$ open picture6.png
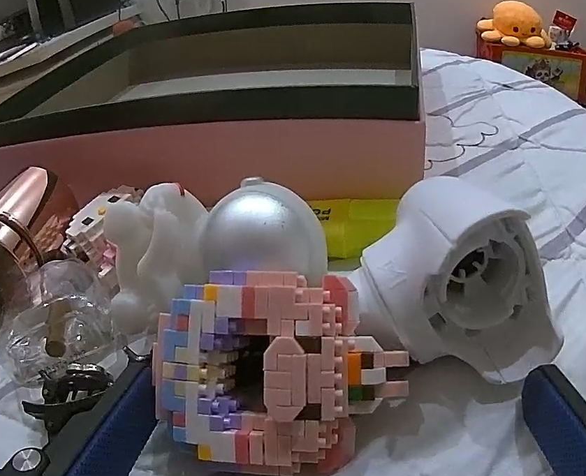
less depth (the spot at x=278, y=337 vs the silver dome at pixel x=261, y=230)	the spot at x=278, y=337
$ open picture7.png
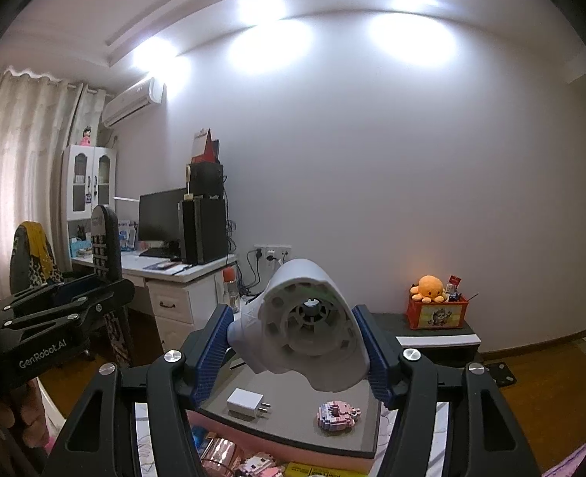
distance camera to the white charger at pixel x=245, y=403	0.292 m
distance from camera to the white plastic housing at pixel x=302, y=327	0.090 m
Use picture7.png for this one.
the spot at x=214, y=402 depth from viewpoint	0.310 m
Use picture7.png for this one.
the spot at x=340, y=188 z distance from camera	1.321 m
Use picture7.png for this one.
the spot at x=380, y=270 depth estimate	1.312 m
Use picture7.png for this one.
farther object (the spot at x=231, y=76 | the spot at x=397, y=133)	the spot at x=231, y=76
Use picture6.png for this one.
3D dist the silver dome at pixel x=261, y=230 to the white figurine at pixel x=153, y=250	0.032 m
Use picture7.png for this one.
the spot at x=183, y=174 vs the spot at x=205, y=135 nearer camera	the spot at x=205, y=135
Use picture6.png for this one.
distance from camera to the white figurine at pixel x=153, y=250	0.119 m
